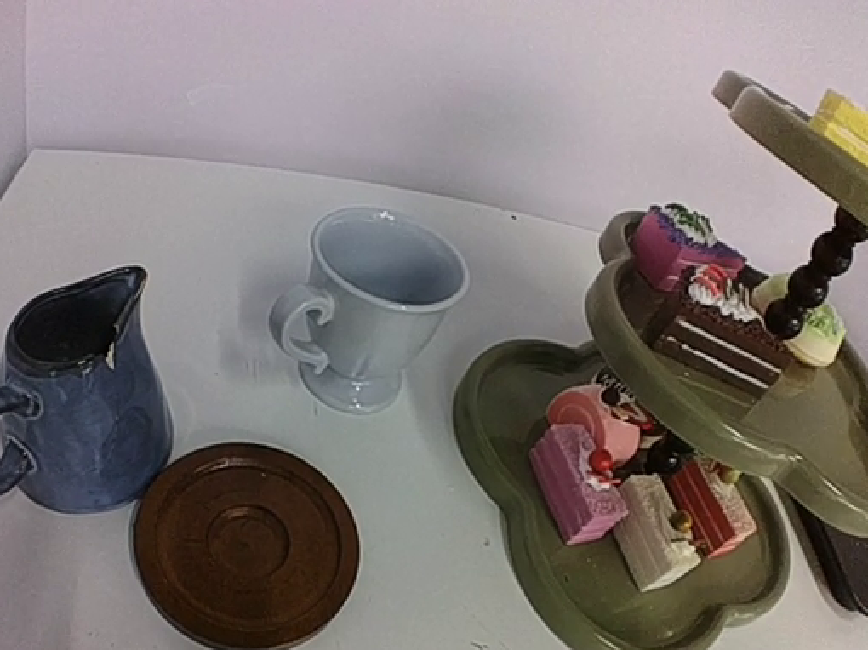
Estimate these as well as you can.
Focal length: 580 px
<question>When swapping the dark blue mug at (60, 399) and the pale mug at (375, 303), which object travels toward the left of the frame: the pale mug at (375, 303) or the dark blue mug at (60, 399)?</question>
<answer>The pale mug</answer>
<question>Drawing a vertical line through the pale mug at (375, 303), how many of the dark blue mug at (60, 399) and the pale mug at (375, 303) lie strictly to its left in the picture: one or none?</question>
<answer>One</answer>
